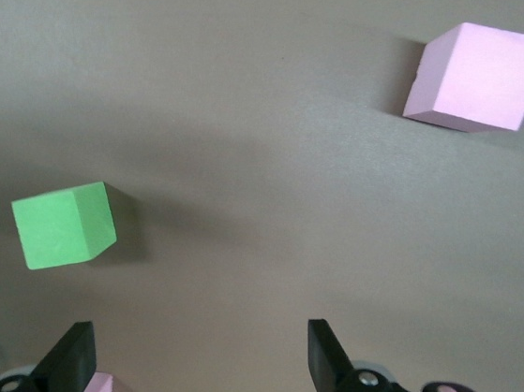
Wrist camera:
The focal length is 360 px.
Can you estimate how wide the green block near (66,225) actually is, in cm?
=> 8.0 centimeters
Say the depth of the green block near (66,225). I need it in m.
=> 0.295 meters
